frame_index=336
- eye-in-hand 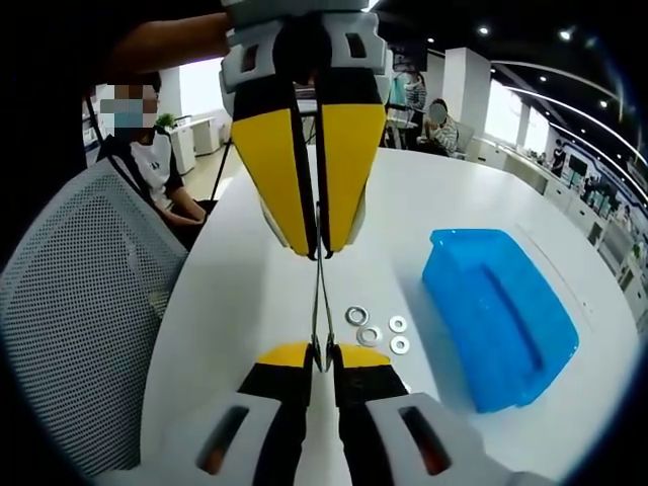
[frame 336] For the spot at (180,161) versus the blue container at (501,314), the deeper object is the spot at (180,161).
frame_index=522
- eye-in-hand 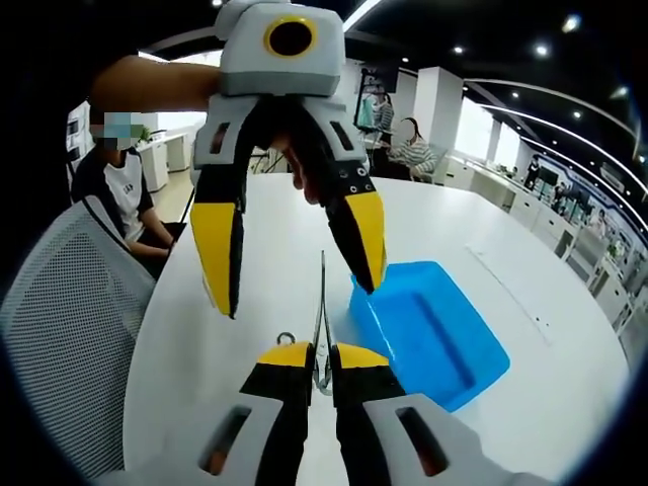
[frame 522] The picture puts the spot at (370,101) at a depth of 1509 mm.
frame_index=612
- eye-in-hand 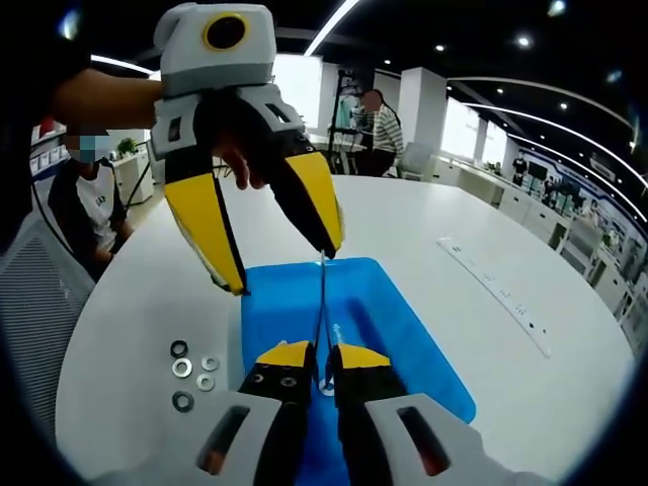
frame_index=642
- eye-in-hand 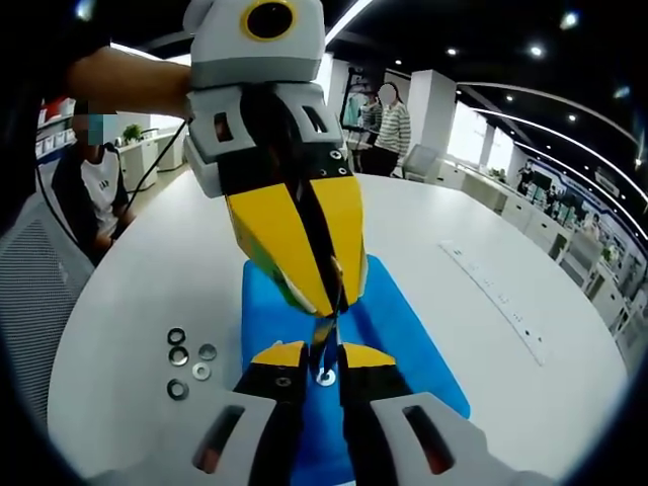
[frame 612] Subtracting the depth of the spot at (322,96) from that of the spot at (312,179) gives -3332 mm.
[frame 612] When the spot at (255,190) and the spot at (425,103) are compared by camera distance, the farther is the spot at (425,103).
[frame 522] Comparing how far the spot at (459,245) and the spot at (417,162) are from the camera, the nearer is the spot at (459,245).
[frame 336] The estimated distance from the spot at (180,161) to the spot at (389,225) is 3289 mm.
